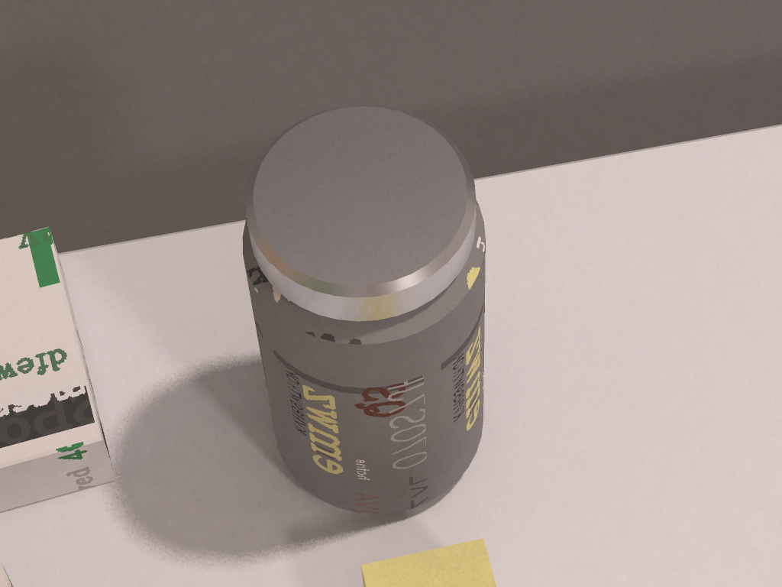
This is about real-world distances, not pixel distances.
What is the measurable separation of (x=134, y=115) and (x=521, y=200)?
0.584 ft

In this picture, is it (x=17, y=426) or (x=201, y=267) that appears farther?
(x=201, y=267)

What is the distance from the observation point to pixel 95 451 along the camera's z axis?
581 millimetres

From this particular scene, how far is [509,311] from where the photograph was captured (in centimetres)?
62.4

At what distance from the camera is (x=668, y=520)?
58.8cm

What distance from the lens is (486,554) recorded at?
1.799 ft

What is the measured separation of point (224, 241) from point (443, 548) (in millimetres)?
139

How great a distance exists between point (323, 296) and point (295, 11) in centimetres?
25.5

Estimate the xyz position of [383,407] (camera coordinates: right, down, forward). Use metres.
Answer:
(-0.002, 0.029, 0.530)

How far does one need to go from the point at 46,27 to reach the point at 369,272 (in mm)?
258

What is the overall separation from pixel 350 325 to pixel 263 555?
111 mm

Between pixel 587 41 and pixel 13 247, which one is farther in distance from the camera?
pixel 587 41

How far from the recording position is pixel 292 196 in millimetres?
500

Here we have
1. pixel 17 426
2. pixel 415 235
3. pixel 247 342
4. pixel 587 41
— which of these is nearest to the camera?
pixel 415 235

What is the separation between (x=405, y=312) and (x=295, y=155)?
0.153ft

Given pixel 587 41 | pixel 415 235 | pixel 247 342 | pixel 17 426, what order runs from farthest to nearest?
pixel 587 41 → pixel 247 342 → pixel 17 426 → pixel 415 235

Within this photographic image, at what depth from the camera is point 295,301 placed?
1.636 feet

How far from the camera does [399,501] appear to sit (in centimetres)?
57.9

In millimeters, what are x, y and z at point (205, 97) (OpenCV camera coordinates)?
(-67, -71, 755)

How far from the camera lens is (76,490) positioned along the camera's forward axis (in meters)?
0.60

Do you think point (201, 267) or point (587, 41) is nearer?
point (201, 267)

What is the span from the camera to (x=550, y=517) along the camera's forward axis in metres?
0.59

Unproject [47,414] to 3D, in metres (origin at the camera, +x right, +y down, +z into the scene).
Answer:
(-0.096, 0.034, 0.581)
